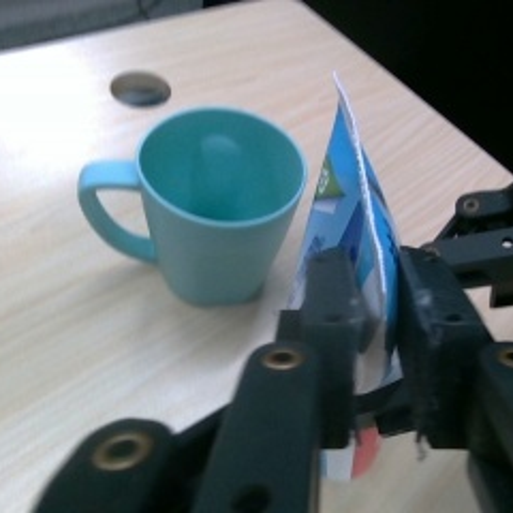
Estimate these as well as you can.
required jaw opening for the mug near (216, 201) (cm):
8.9
the mug near (216, 201) depth value (cm):
31.3
